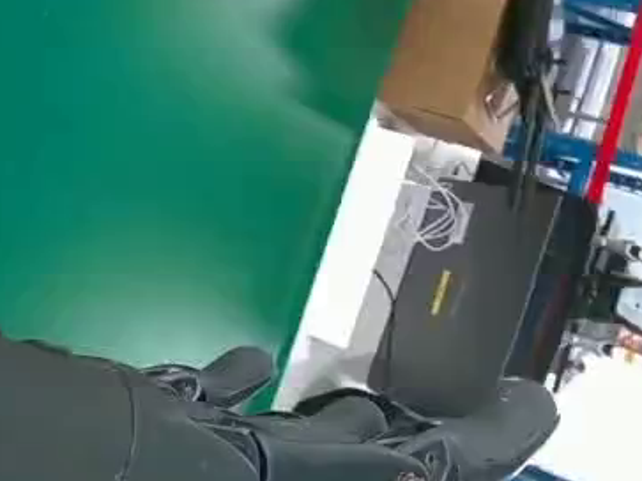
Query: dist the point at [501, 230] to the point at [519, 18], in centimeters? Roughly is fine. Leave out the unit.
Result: 33
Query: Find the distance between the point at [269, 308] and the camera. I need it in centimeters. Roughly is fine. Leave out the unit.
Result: 82
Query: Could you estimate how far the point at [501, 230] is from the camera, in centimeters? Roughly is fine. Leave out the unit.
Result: 107
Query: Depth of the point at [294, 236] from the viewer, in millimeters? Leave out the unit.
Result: 817
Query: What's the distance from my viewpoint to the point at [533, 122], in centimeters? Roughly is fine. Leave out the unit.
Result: 88
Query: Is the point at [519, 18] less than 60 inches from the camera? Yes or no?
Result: Yes.
